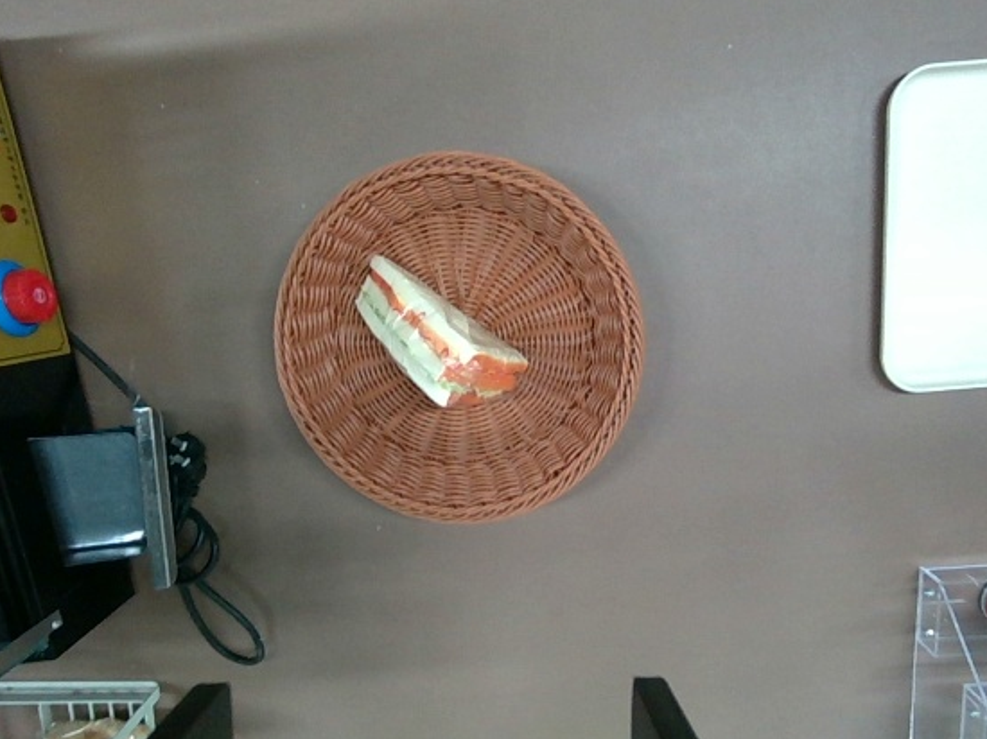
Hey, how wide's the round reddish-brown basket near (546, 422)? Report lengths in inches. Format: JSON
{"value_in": 11.5}
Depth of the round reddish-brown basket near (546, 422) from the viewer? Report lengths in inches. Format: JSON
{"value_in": 23.8}
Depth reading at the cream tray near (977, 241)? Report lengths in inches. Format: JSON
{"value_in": 22.9}
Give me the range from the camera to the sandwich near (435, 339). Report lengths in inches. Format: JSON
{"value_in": 19.3}
